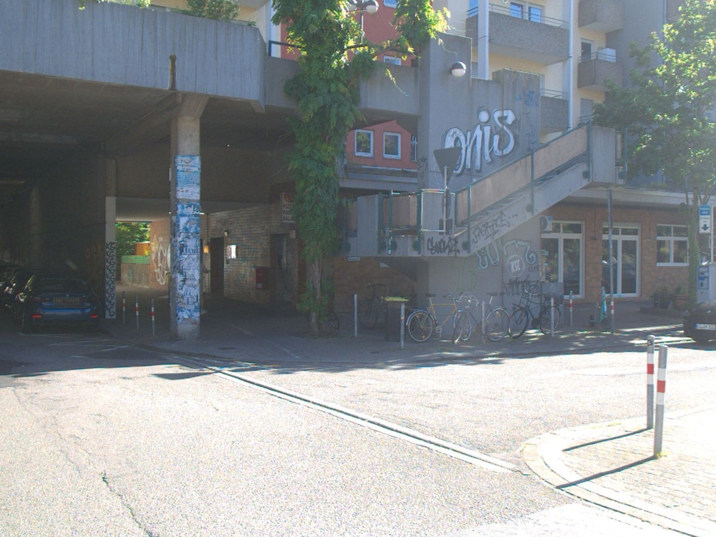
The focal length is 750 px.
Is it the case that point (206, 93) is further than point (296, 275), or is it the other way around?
point (296, 275)

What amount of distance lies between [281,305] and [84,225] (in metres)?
7.46

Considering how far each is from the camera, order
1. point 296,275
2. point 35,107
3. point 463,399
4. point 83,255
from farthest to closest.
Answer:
1. point 83,255
2. point 296,275
3. point 35,107
4. point 463,399

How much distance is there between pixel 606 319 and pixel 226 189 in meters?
12.5

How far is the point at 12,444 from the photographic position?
725cm

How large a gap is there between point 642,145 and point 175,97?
13.4m

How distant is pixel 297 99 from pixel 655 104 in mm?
12938

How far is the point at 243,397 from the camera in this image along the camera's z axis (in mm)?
9797

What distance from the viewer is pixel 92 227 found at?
24.5 m

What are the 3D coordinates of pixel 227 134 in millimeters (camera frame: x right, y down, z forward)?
(-3640, -3582, 21110)

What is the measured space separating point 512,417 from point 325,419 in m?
2.06

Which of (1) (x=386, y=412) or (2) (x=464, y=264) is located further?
(2) (x=464, y=264)

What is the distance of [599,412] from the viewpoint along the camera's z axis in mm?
8420

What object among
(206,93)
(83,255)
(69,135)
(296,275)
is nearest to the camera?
(206,93)

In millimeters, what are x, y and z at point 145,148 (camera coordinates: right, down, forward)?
(-5687, -3072, 20267)

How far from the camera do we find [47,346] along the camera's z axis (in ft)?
55.3

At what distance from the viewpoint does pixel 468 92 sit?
17994 mm

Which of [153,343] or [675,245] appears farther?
[675,245]

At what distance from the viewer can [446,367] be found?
12.6m

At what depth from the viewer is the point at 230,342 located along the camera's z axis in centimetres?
1639

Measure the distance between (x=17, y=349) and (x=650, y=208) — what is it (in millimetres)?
22100

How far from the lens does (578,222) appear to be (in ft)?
86.2

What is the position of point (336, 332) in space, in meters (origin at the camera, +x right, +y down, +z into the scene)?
(-0.50, 1.43, 17.67)
